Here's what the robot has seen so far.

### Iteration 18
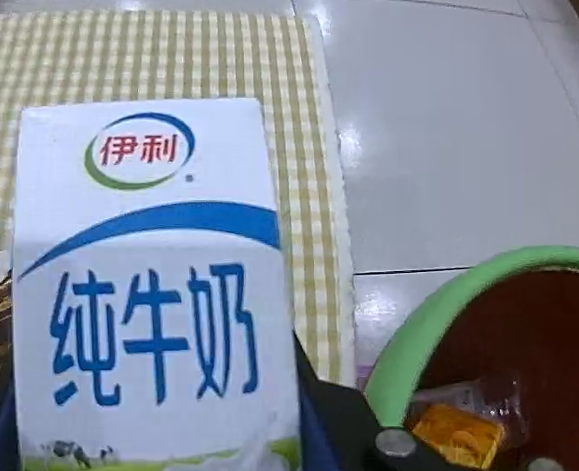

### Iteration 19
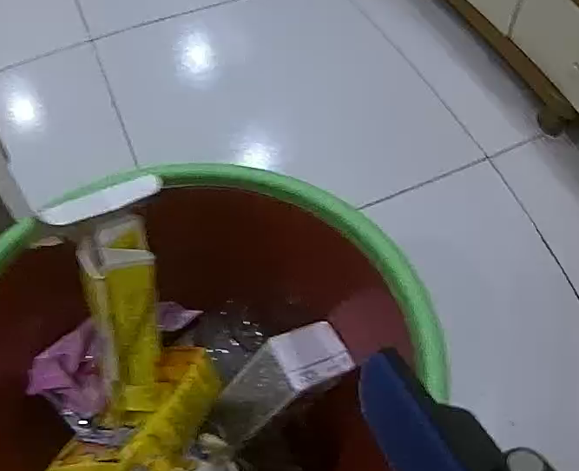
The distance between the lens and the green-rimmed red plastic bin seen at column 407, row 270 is 252mm.
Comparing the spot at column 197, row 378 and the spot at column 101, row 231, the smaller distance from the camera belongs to the spot at column 101, row 231.
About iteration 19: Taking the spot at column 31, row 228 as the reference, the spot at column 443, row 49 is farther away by 817mm.
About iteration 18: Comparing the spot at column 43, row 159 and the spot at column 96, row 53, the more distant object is the spot at column 96, row 53.
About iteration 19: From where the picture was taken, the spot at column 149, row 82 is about 963mm away.
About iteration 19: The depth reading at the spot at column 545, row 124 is 960mm.
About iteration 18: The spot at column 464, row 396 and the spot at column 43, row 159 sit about 341mm from each other.
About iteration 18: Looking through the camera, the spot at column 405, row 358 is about 208mm away.
